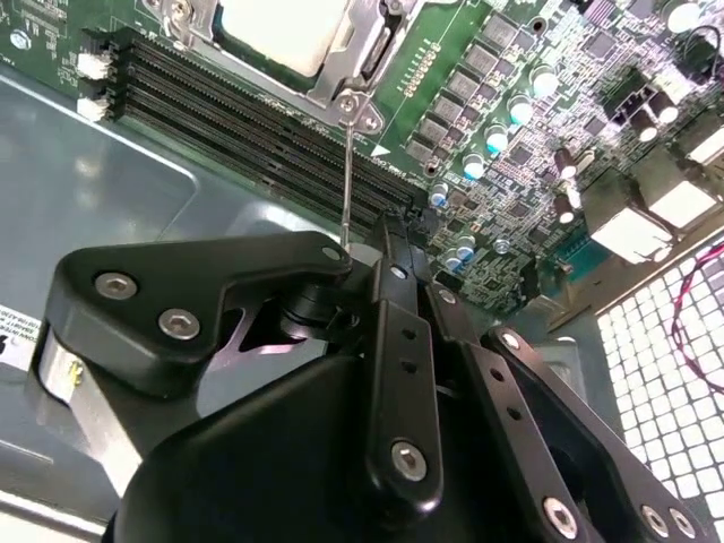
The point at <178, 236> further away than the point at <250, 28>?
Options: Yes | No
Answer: Yes
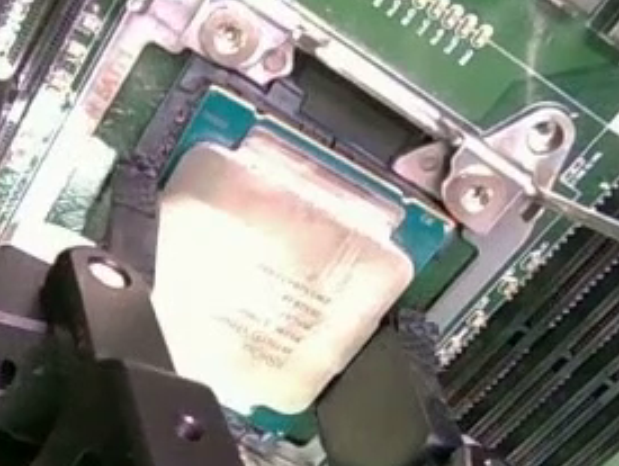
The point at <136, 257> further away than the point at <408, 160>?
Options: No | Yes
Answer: No
